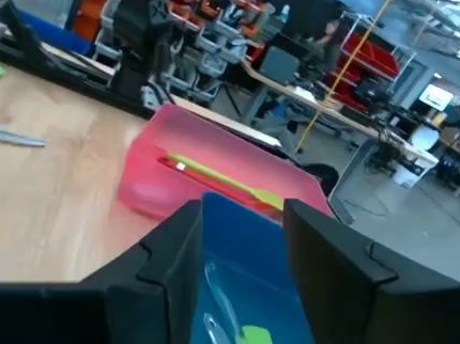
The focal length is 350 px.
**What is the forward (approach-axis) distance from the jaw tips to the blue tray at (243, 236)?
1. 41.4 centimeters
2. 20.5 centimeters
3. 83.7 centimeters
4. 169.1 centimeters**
2.

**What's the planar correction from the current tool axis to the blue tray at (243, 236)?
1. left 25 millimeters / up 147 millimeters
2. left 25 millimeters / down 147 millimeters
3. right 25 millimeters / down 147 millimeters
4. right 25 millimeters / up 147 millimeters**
3.

